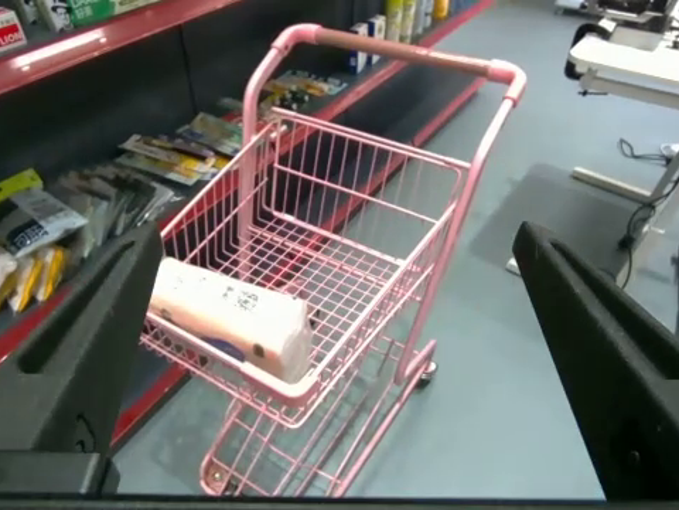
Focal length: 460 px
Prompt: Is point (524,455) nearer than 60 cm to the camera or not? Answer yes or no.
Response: no

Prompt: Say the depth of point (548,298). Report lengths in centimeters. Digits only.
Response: 11.8

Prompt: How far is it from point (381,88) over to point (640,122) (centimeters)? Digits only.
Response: 145.9

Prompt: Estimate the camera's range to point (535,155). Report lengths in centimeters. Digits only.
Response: 227.1

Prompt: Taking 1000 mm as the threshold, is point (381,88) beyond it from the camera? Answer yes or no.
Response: yes

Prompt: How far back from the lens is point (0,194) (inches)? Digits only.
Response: 36.1

